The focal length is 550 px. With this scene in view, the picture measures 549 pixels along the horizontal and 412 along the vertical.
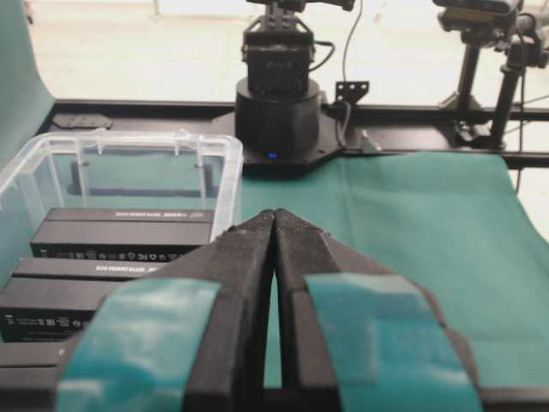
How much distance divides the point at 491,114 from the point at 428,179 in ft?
0.75

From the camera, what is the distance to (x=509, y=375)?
0.295ft

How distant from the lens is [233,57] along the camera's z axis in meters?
2.58

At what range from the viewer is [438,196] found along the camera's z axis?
2.269ft

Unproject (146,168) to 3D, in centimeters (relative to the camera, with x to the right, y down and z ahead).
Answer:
(-10.8, -3.0, 49.4)

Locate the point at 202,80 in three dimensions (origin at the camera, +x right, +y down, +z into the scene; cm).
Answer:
(-27.0, -51.4, 231.4)

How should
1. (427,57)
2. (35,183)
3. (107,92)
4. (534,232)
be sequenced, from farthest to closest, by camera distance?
(427,57)
(107,92)
(534,232)
(35,183)

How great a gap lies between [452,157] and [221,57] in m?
1.99

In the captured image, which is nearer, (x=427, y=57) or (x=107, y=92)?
(x=107, y=92)

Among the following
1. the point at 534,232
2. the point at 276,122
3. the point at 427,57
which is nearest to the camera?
the point at 534,232

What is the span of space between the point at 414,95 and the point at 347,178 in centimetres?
170.3

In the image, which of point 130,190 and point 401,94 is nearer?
point 130,190

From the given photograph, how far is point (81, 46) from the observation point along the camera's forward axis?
8.645 feet

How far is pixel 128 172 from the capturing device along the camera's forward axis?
0.50 meters

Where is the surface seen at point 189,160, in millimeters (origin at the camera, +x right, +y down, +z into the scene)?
(-68, -37, 485)

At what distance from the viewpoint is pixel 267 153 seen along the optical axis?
728 millimetres

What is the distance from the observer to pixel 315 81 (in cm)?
76.4

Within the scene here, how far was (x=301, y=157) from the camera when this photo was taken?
72.3 cm

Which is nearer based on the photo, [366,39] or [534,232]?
[534,232]

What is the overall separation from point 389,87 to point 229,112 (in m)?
1.65

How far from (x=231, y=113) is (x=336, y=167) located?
0.631 feet

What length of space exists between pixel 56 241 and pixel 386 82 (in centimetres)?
215.9

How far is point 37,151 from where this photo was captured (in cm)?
46.7
